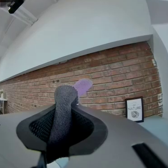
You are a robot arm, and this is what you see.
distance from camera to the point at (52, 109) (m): 0.090
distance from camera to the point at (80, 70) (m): 0.734
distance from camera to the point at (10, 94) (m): 1.259
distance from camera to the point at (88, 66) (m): 0.711
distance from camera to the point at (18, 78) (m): 1.142
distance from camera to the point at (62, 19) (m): 0.700
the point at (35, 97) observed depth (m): 0.905
